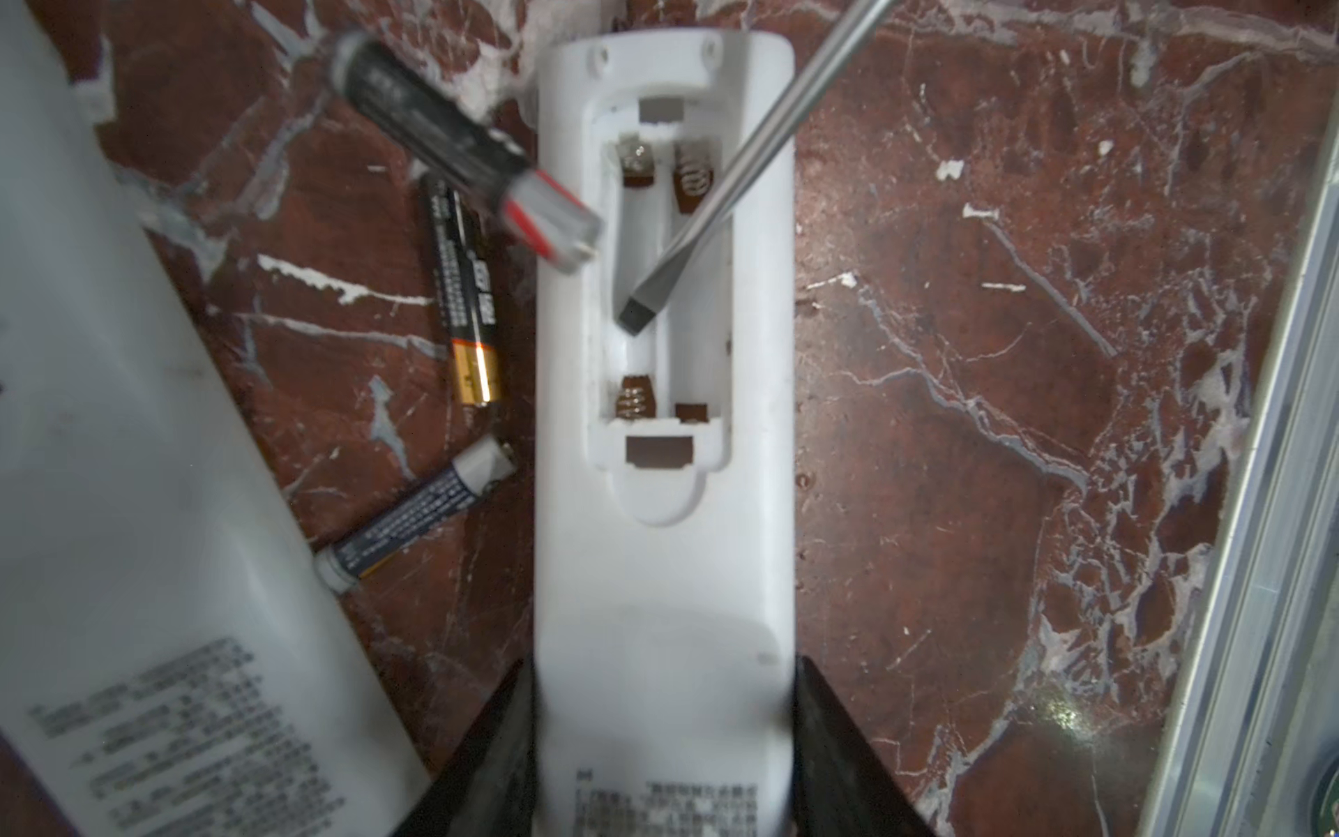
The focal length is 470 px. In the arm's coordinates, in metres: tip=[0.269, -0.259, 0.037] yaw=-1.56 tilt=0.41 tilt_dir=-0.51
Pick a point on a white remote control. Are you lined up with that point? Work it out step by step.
White remote control: pixel (663, 579)
Spot straight below the gripper: (662, 688)
Error right in the image ≈ -0.003 m
Error up in the image ≈ 0.026 m
Image right, in the arm's axes = (cos(yaw), sin(yaw)) = (cos(-1.56), sin(-1.56)) = (0.011, -1.000)
Image up, in the arm's axes = (-sin(yaw), cos(yaw)) = (1.000, 0.011)
Move = error right × image right + error up × image up = -0.003 × (0.011, -1.000) + 0.026 × (1.000, 0.011) = (0.026, 0.003) m
New position = tip + move = (0.269, -0.259) + (0.026, 0.003) = (0.295, -0.256) m
Length of the move = √(0.026² + 0.003²) = 0.026 m
Lined up (within 0.02 m)? 0.026 ≥ 0.02, so no
